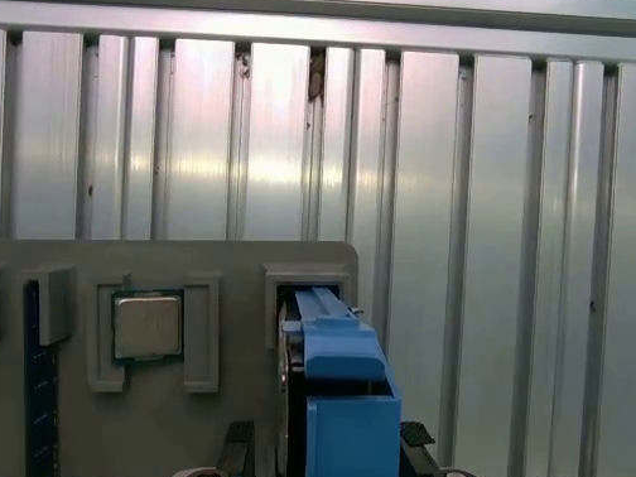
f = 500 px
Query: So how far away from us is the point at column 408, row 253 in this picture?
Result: 10.7 inches.
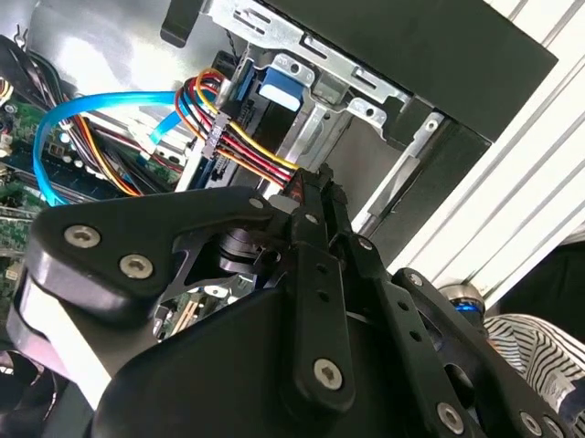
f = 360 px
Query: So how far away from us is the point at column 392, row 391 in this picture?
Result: 2.9 inches.
